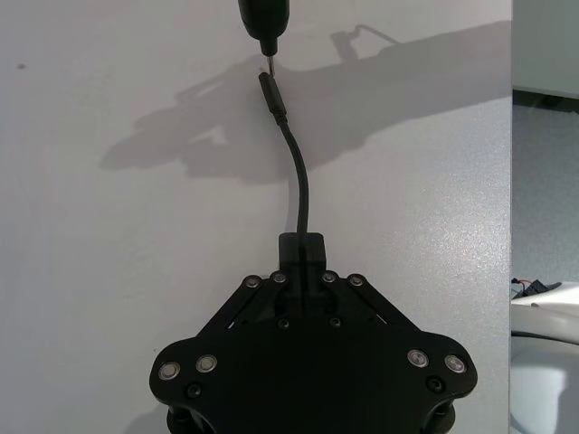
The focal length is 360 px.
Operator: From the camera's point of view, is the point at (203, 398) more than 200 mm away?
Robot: no
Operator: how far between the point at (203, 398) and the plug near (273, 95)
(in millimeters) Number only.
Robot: 172
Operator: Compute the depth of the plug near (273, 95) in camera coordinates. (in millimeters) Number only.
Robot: 215
